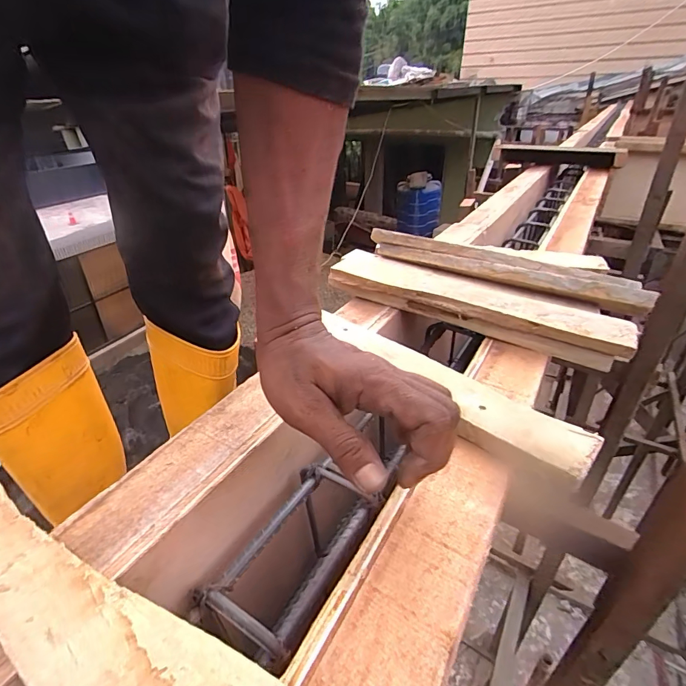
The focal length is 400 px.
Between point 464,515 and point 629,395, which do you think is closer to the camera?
point 464,515

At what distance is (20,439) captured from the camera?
1.190ft

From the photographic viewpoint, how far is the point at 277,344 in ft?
0.864

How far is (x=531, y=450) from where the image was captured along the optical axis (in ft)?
0.992

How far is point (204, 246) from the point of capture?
391 millimetres

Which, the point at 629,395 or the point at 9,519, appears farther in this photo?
the point at 629,395

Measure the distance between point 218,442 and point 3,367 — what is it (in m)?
0.223

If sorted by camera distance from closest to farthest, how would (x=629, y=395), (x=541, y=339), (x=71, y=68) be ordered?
(x=71, y=68) < (x=541, y=339) < (x=629, y=395)

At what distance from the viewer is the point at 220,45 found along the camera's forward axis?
33.9 cm

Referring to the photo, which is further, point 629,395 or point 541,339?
point 629,395

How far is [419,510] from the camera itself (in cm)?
28.4

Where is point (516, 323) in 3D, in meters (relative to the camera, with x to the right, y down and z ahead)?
(0.181, -0.021, 0.432)

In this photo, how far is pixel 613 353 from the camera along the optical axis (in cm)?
39.9

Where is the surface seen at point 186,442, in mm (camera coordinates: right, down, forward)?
(-128, 80, 327)

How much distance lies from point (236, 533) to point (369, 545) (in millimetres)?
124

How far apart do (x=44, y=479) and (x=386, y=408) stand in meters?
0.354

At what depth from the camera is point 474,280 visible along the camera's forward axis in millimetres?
531

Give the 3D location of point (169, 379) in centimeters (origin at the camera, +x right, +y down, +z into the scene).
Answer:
(-20.3, 4.2, 46.4)

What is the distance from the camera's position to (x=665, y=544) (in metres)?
0.606

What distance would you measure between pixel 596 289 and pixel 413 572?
382mm

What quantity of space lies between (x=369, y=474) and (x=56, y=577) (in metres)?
0.181

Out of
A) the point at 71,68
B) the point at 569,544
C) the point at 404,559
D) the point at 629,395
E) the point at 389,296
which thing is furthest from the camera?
the point at 629,395

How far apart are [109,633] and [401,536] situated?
0.551 ft
